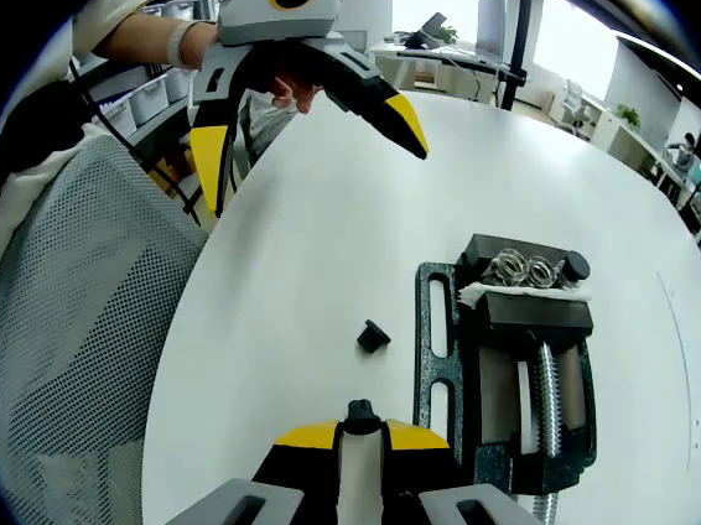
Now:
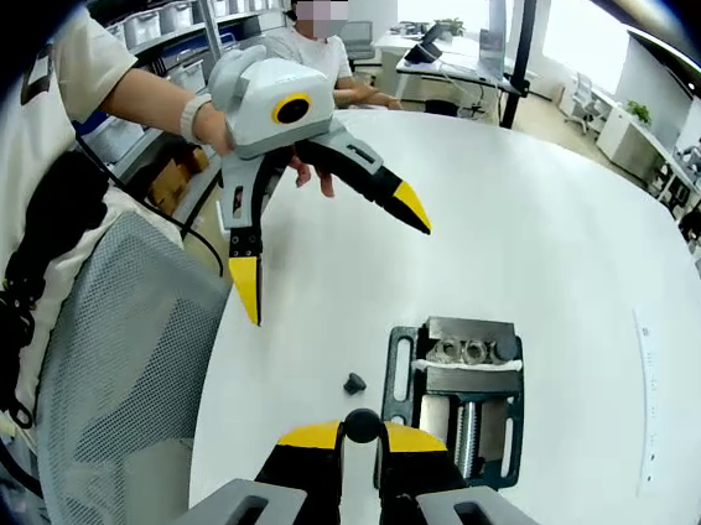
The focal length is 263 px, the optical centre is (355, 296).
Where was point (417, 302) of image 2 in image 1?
[446, 240]
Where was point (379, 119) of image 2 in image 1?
hidden
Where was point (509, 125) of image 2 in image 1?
[508, 109]
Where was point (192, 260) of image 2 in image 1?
[168, 201]
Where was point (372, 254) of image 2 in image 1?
[384, 193]
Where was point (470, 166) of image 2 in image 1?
[477, 131]
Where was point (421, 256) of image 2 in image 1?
[442, 197]
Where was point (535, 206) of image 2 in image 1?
[548, 168]
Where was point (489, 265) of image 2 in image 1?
[517, 210]
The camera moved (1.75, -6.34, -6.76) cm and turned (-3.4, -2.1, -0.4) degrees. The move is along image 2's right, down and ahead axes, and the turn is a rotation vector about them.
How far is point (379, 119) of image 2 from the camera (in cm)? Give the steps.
In image 1: hidden, so can't triangulate
Depth by eye ≈ 46.0 cm
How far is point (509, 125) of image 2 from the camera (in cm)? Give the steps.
In image 1: (508, 109)
Lens distortion: too large to triangulate
Depth by eye ≈ 55.1 cm
